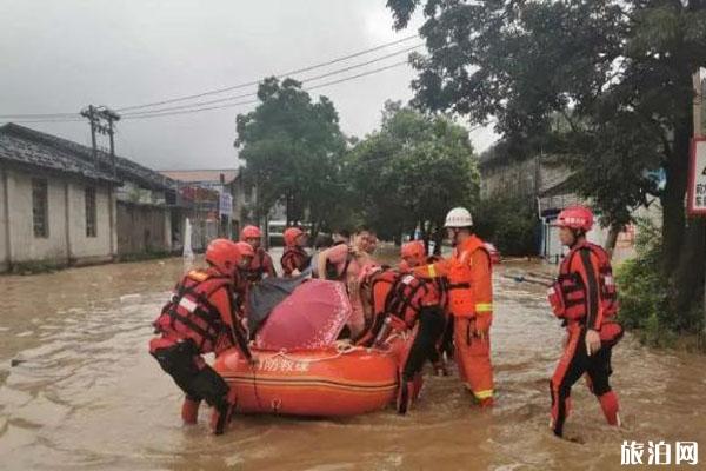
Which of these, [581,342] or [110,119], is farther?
[110,119]

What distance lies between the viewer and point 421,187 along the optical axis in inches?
1235

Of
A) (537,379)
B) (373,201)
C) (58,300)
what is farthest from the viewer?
(373,201)

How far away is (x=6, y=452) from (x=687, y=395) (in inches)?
232

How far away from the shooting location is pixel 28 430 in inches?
221

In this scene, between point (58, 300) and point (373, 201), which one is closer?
point (58, 300)

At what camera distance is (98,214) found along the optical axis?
26.6 meters

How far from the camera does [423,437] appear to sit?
17.3 ft

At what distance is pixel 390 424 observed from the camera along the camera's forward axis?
5543 mm

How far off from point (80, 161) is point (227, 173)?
25860 millimetres

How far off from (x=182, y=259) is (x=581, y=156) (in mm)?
24986

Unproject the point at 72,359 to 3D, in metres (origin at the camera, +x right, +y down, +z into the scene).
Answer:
(-3.42, 1.52, 8.46)

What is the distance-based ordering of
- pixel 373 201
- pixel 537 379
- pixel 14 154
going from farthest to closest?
pixel 373 201 → pixel 14 154 → pixel 537 379

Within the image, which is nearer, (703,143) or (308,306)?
(308,306)

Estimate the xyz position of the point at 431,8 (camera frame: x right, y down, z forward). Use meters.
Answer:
(1.18, -3.41, 10.44)

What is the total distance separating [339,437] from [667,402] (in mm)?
3160

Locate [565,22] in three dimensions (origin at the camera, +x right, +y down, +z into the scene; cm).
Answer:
(272, -272, 888)

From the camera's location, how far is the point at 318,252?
775 centimetres

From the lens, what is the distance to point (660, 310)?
9391mm

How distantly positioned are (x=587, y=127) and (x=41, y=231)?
1844cm

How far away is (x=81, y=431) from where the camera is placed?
5.55 meters

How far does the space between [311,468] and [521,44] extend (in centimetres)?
674

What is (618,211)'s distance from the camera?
9273 mm
